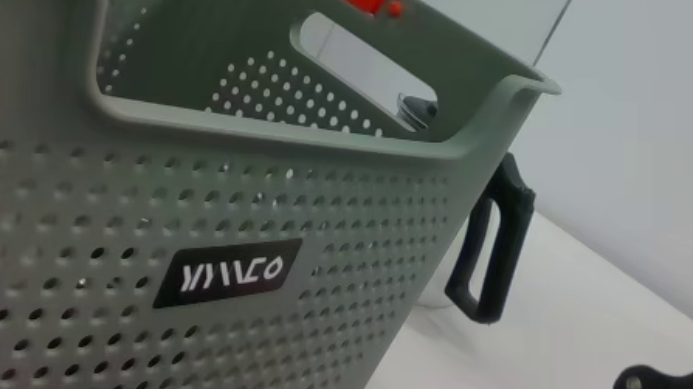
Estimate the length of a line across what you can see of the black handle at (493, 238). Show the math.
Actual size ≈ 9.6 cm
Opposite edges: (468, 316), (517, 170)
Apparent size = √((517 − 468)² + (316 − 170)²) = 154 px
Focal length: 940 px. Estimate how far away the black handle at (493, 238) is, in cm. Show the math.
Depth = focal length × actual size / apparent size = 940 × 9.6 / 154 = 58.6 cm
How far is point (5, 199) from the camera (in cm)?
23.1
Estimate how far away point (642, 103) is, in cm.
95.7
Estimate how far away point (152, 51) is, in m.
0.55
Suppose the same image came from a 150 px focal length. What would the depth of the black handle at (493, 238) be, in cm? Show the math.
Depth = focal length × actual size / apparent size = 150 × 9.6 / 154 = 9.4 cm
